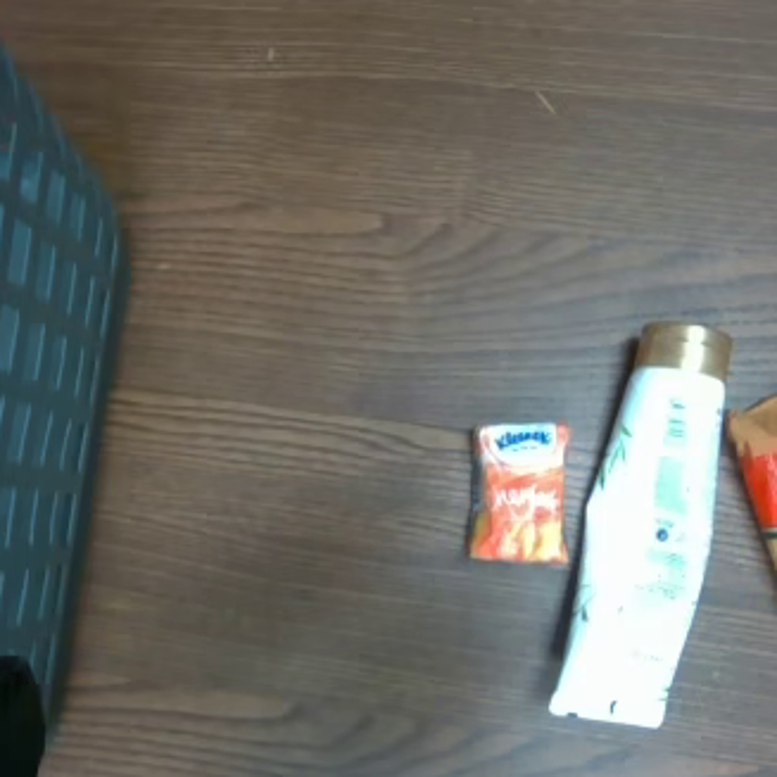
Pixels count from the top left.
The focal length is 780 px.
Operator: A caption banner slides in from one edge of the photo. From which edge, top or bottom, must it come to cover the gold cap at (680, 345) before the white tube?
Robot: top
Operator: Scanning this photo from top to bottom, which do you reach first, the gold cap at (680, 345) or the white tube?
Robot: the gold cap
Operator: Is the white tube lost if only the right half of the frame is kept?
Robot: no
